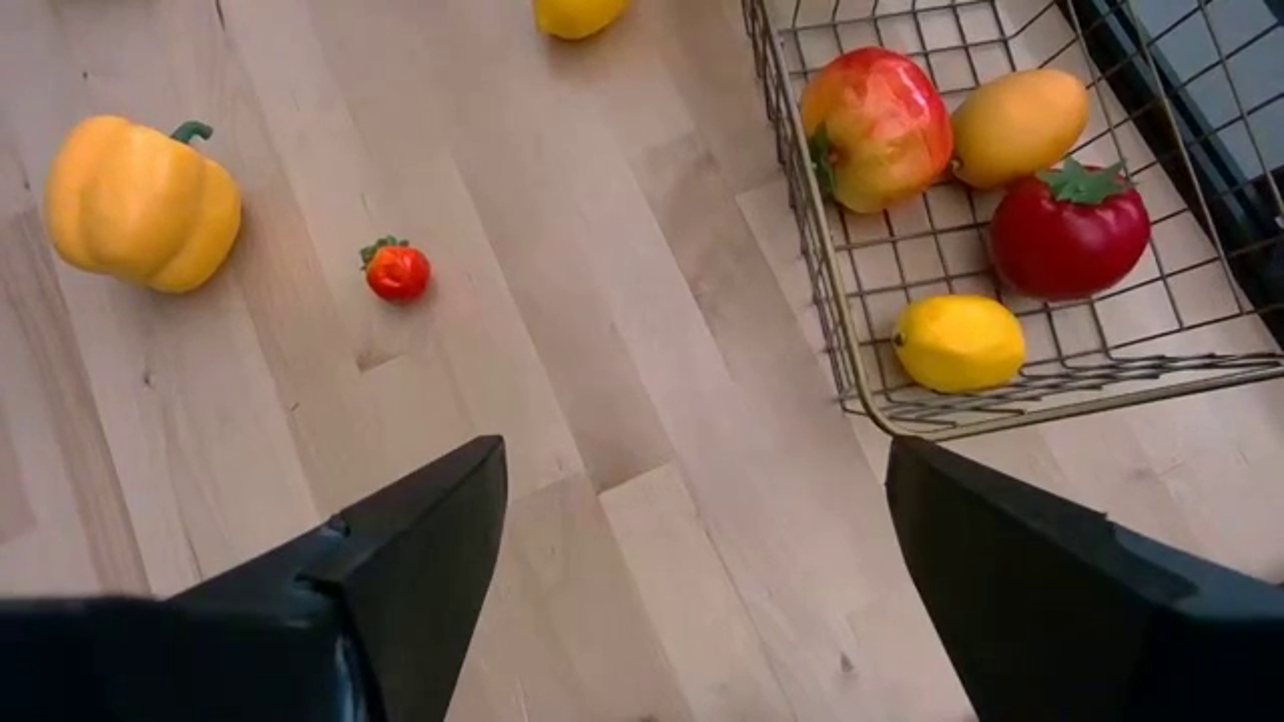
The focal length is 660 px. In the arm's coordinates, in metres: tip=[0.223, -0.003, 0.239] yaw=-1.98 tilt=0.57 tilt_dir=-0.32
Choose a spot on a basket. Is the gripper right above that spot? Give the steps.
Basket: at (1170, 337)
Where the gripper would land: (685, 492)
Offset right in the picture ≈ 0.278 m
Offset up in the picture ≈ 0.088 m
Picture right, in the arm's axes = (cos(yaw), sin(yaw)) = (cos(-1.98), sin(-1.98)) = (-0.398, -0.917)
Picture up, in the arm's axes = (-sin(yaw), cos(yaw)) = (0.917, -0.398)
Move = offset right * picture right + offset up * picture up = 0.278 * (-0.398, -0.917) + 0.088 * (0.917, -0.398) = (-0.030, -0.290) m
Target = tip + move = (0.223, -0.003) + (-0.030, -0.290) = (0.193, -0.293) m
Distance to move = sqrt((-0.030)^2 + (-0.290)^2) = 0.292 m
Lined up (within 0.02 m)? 0.292 >= 0.02, so no
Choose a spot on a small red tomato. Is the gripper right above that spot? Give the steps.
Small red tomato: at (1072, 221)
Where the gripper would land: (685, 492)
Offset right in the picture ≈ 0.188 m
Offset up in the picture ≈ 0.129 m
Picture right, in the arm's axes = (cos(yaw), sin(yaw)) = (cos(-1.98), sin(-1.98)) = (-0.398, -0.917)
Picture up, in the arm's axes = (-sin(yaw), cos(yaw)) = (0.917, -0.398)
Move = offset right * picture right + offset up * picture up = 0.188 * (-0.398, -0.917) + 0.129 * (0.917, -0.398) = (0.043, -0.224) m
Target = tip + move = (0.223, -0.003) + (0.043, -0.224) = (0.266, -0.227) m
Distance to move = sqrt(0.043^2 + (-0.224)^2) = 0.228 m
Lined up (within 0.02 m)? 0.228 >= 0.02, so no
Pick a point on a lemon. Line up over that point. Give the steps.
Lemon: at (955, 339)
Where the gripper would land: (685, 492)
Offset right in the picture ≈ 0.133 m
Offset up in the picture ≈ 0.074 m
Picture right, in the arm's axes = (cos(yaw), sin(yaw)) = (cos(-1.98), sin(-1.98)) = (-0.398, -0.917)
Picture up, in the arm's axes = (-sin(yaw), cos(yaw)) = (0.917, -0.398)
Move = offset right * picture right + offset up * picture up = 0.133 * (-0.398, -0.917) + 0.074 * (0.917, -0.398) = (0.015, -0.151) m
Target = tip + move = (0.223, -0.003) + (0.015, -0.151) = (0.238, -0.154) m
Distance to move = sqrt(0.015^2 + (-0.151)^2) = 0.152 m
Lined up before the move (within 0.02 m)? 0.152 >= 0.02, so no
